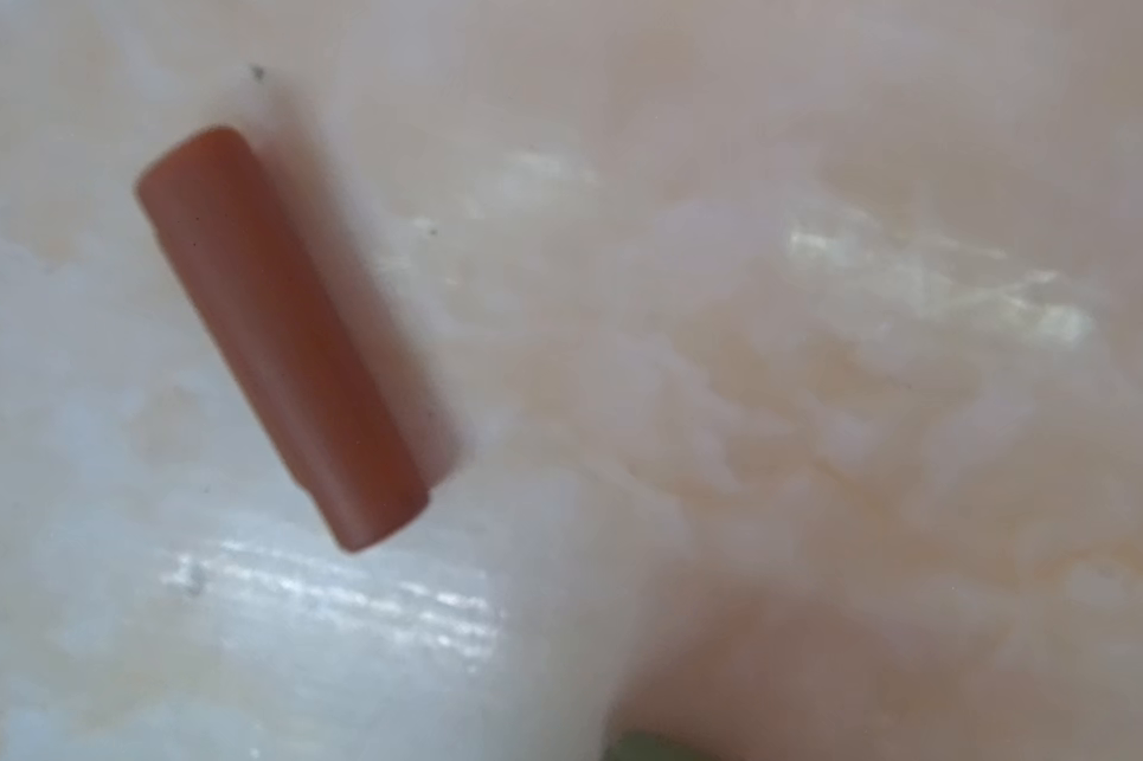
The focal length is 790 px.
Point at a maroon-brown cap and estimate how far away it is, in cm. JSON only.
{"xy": [232, 242], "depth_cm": 8.3}
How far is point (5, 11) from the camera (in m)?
0.086
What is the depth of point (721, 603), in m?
0.097
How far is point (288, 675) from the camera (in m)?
0.101
